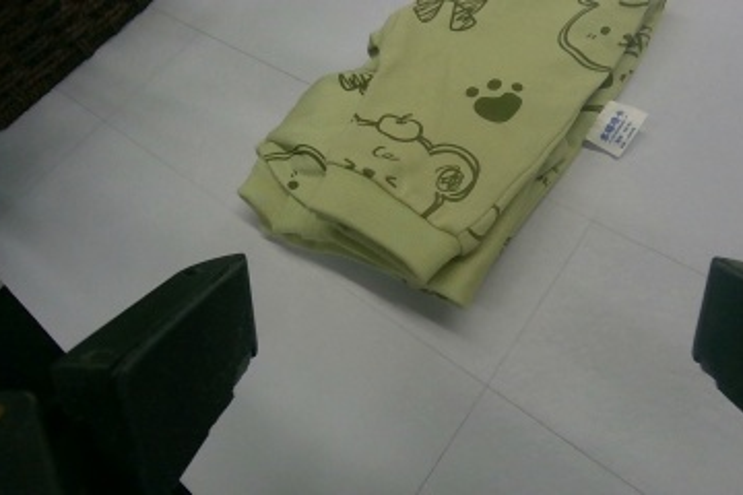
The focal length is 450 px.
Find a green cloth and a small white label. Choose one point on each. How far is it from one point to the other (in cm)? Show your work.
Green cloth: at (420, 149), depth ~ 20.5 cm
Small white label: at (622, 118), depth ~ 22.3 cm
Gap in the image plane ~ 10.3 cm
Depth gap = 22.3 - 20.5 = 1.8 cm
Distance = sqrt(gap in the image plane**2 + depth gap**2) = sqrt(10.3**2 + 1.8**2) = 10.5 cm
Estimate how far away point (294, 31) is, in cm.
30.7
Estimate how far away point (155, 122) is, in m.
0.290
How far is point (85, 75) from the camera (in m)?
0.320
